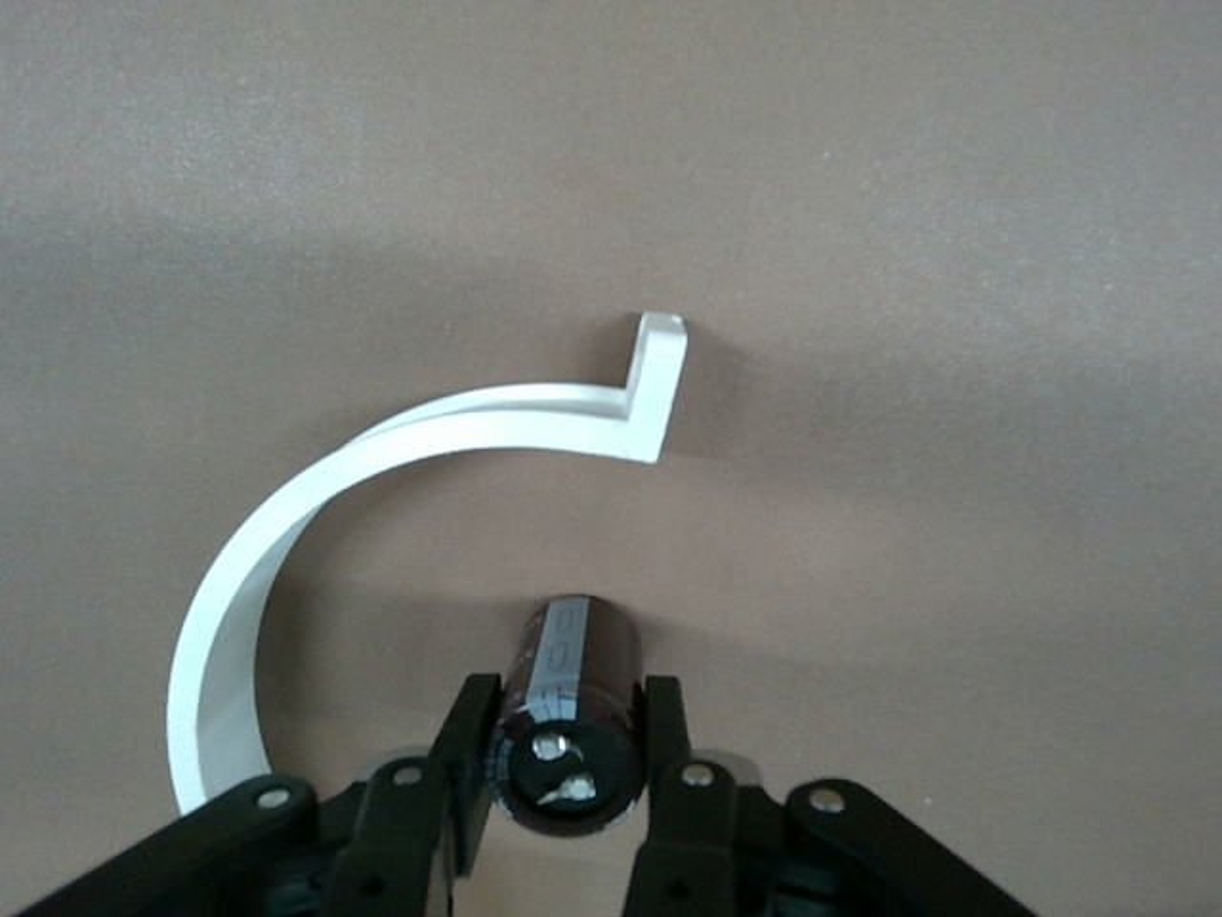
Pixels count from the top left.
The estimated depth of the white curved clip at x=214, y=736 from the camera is 160 millimeters.
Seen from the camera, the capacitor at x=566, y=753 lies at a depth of 130 millimeters.
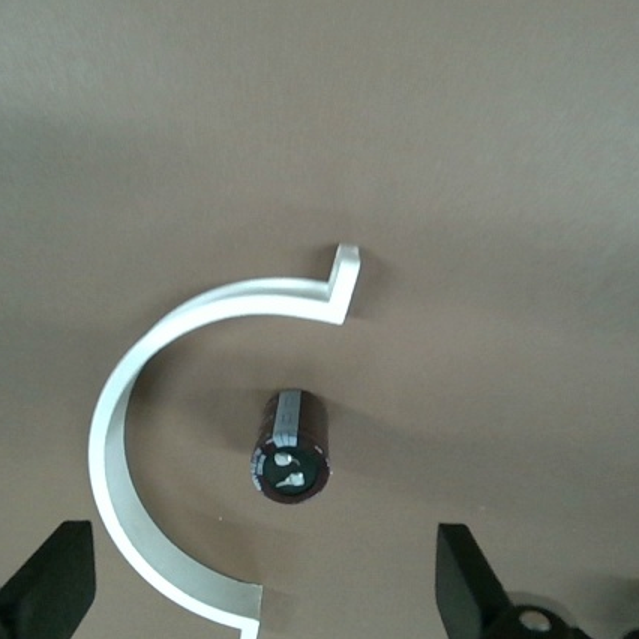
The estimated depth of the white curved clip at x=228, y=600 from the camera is 272 millimeters.
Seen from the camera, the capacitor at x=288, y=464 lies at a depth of 216 millimeters.
